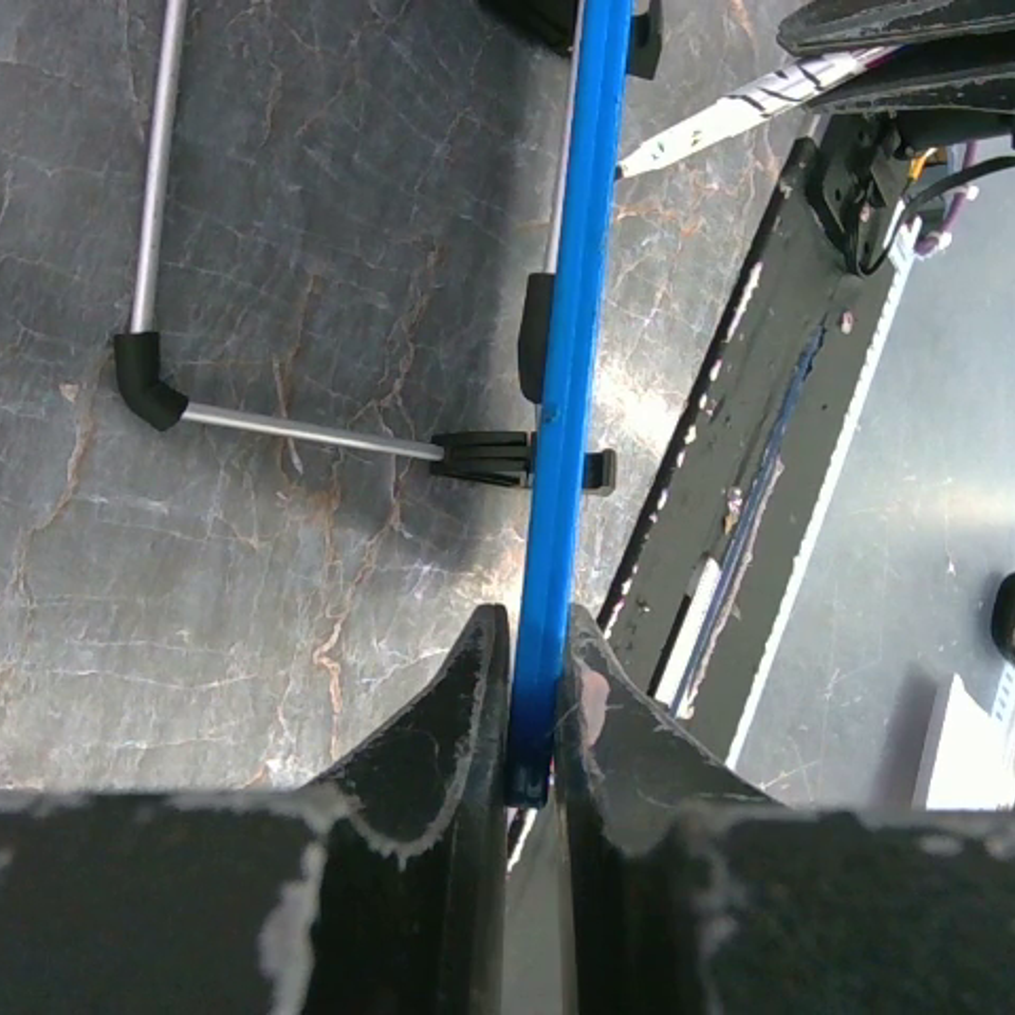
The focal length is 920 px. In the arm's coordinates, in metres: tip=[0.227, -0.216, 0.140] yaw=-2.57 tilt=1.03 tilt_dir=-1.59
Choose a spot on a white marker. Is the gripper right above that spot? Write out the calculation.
White marker: pixel (800, 83)
Where the gripper would land: (194, 548)
Offset right in the image ≈ 0.113 m
Offset up in the image ≈ 0.118 m
Image right, in the arm's axes = (cos(yaw), sin(yaw)) = (cos(-2.57), sin(-2.57)) = (-0.841, -0.541)
Image up, in the arm's axes = (-sin(yaw), cos(yaw)) = (0.541, -0.841)
Move = offset right × image right + offset up × image up = 0.113 × (-0.841, -0.541) + 0.118 × (0.541, -0.841) = (-0.031, -0.160) m
New position = tip + move = (0.227, -0.216) + (-0.031, -0.160) = (0.196, -0.376) m
Length of the move = √((-0.031)² + (-0.160)²) = 0.163 m
Lined up (within 0.02 m)? 0.163 ≥ 0.02, so no
